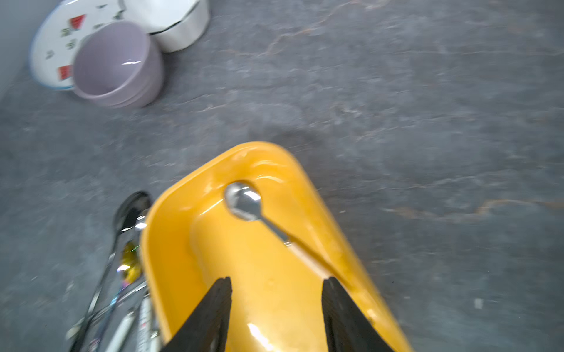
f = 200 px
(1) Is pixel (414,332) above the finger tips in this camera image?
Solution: nope
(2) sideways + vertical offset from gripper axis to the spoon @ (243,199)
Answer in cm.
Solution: left: 4.0, down: 4.0
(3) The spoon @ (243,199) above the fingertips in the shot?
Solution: yep
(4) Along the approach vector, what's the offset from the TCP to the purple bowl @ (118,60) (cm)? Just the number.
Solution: 27.1
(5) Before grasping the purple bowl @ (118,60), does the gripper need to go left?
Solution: yep
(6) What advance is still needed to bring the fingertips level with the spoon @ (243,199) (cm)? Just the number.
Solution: 13.2
